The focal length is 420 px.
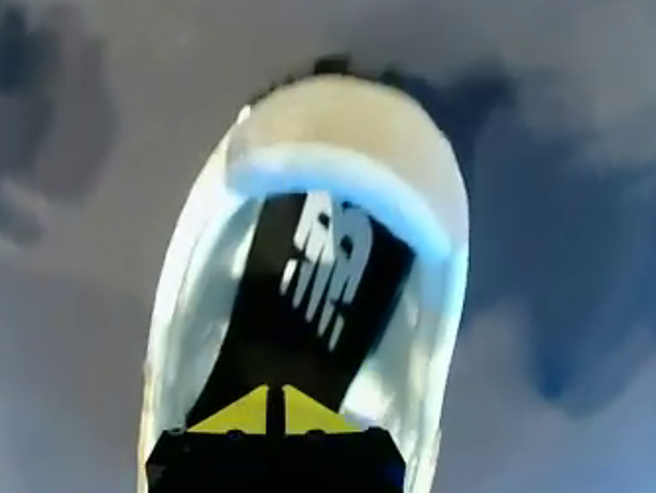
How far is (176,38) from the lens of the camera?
168 mm

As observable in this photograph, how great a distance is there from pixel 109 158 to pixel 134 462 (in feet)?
0.64

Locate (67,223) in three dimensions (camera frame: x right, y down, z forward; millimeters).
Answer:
(-138, -12, 190)

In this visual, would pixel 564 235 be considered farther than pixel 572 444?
No

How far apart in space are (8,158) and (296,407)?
212mm

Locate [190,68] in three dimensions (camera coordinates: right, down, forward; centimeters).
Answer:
(-6.2, -8.3, 17.1)

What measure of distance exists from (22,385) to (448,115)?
0.31m

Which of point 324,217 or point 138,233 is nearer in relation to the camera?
point 324,217

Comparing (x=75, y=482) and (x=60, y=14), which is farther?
(x=75, y=482)

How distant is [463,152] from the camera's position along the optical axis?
178 millimetres

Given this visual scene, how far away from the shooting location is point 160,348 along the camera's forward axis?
0.11 meters

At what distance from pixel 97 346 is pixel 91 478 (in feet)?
0.42

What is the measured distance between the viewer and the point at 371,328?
0.488 ft

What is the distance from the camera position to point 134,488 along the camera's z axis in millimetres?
236

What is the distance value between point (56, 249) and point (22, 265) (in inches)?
1.25

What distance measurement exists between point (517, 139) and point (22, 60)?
0.26 m

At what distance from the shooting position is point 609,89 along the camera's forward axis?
168 millimetres

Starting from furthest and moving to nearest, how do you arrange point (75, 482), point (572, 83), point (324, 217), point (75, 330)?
1. point (75, 482)
2. point (75, 330)
3. point (572, 83)
4. point (324, 217)

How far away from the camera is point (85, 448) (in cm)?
22.9

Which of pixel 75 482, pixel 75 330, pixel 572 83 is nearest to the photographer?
pixel 572 83

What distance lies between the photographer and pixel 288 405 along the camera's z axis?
10.1cm

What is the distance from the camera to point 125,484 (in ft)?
0.77

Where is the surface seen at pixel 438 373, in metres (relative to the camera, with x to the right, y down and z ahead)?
(0.031, 0.035, 0.109)
